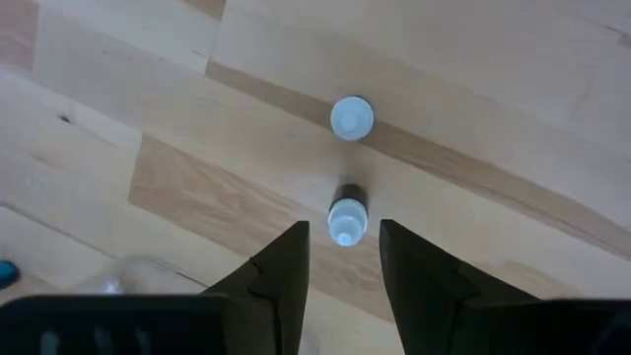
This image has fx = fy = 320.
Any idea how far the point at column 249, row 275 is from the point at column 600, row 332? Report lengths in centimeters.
about 6 centimetres
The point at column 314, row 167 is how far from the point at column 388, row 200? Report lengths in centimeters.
about 4 centimetres
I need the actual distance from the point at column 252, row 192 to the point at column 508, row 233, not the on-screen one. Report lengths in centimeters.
about 14 centimetres
